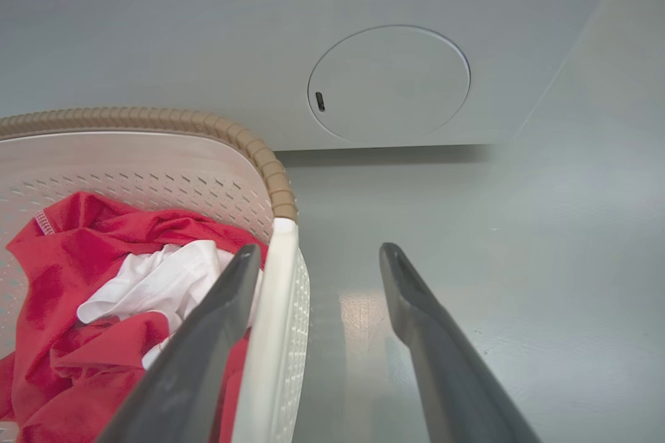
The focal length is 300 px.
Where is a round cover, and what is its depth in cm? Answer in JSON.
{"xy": [389, 82], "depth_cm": 21.2}
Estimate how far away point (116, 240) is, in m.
0.213
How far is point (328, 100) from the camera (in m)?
0.228
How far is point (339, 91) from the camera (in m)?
0.219
